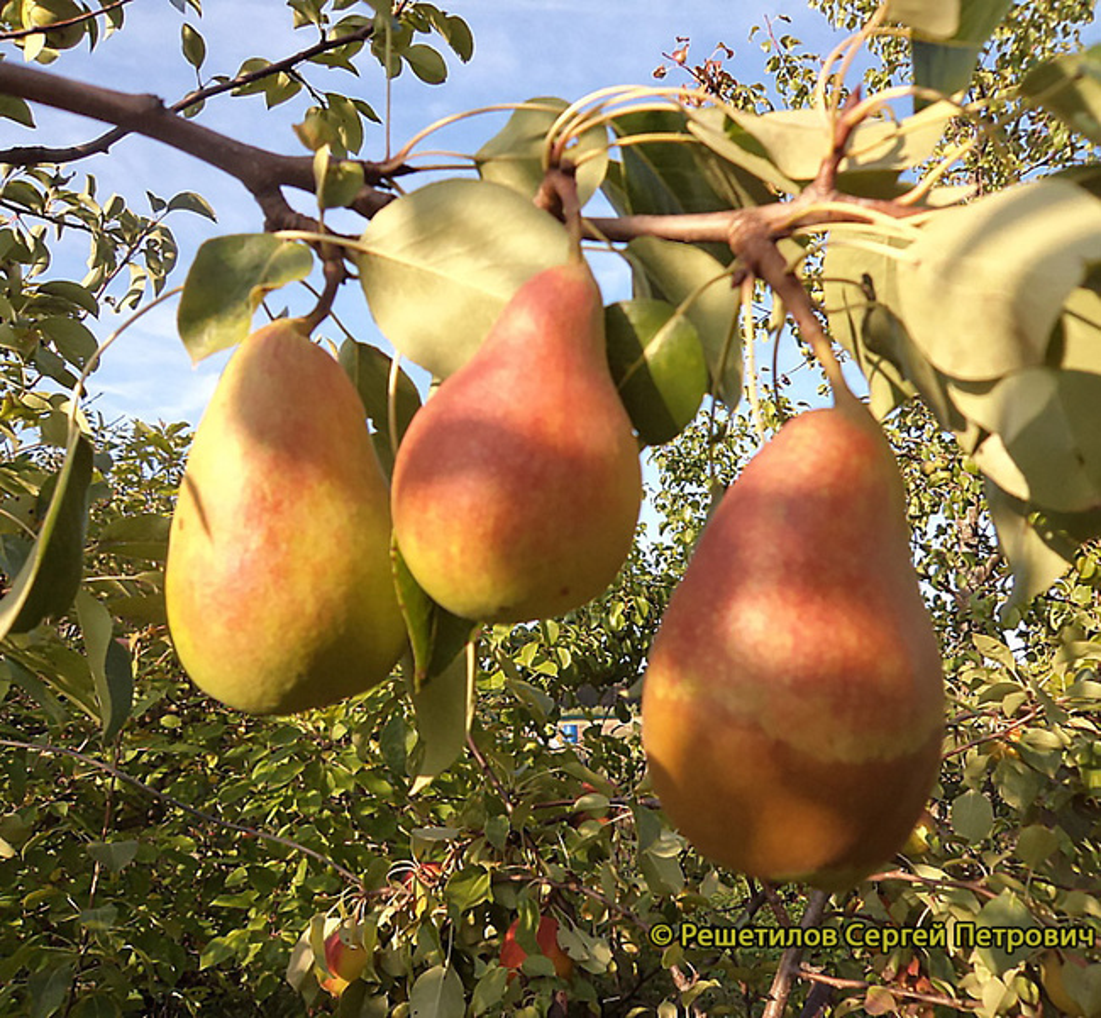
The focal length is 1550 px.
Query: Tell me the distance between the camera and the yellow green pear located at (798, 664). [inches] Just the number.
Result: 13.4
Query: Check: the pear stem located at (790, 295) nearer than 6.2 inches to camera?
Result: no
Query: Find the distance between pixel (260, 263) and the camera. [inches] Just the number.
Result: 15.3
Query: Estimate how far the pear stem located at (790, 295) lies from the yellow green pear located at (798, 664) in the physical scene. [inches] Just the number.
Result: 3.7
